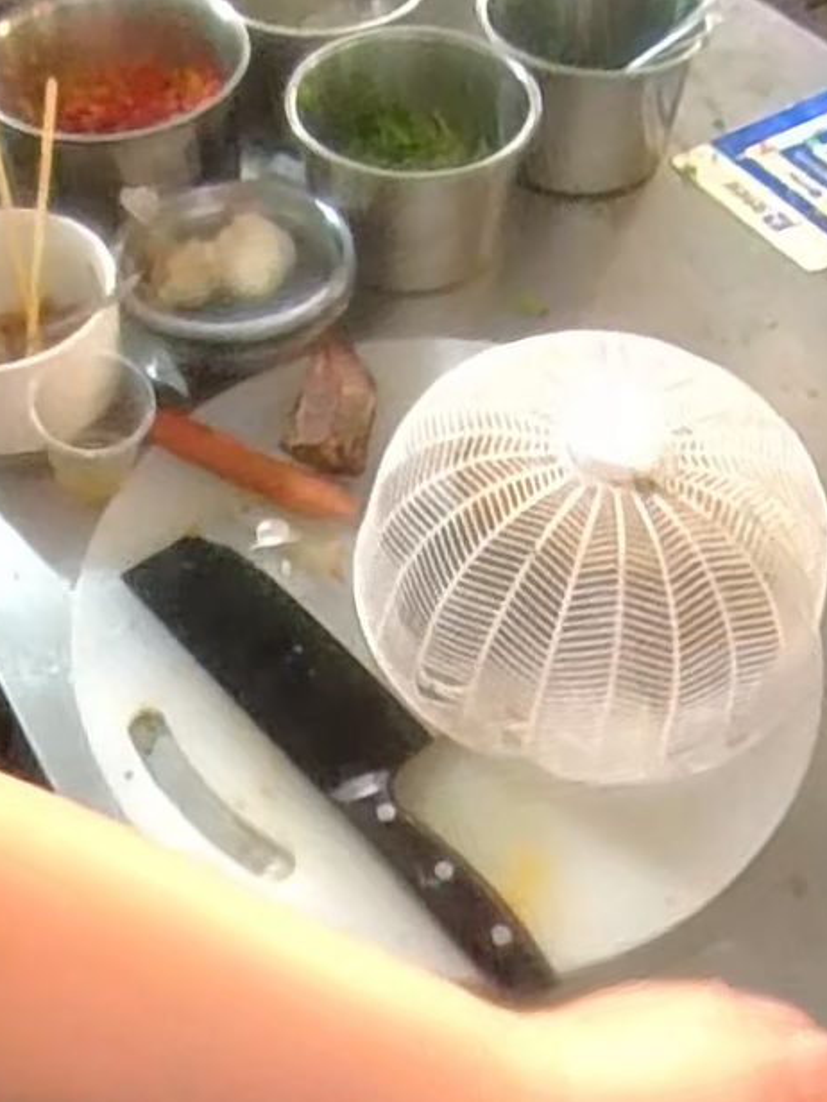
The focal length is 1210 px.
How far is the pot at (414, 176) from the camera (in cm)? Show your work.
Opposite edges: (414, 25), (414, 294)
Real size parallel to the image plane ≈ 17.9 cm
Size in the image = 294 − 25 = 269 px
Depth = focal length × real size / size in the image = 1210 × 17.9 / 269 = 80.5 cm
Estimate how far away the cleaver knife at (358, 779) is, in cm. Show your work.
Opposite edges: (162, 548), (556, 978)
Real size parallel to the image plane ≈ 28.4 cm
Size in the image = √((556 − 162)² + (978 − 548)²) = 583 px
Depth = focal length × real size / size in the image = 1210 × 28.4 / 583 = 58.9 cm
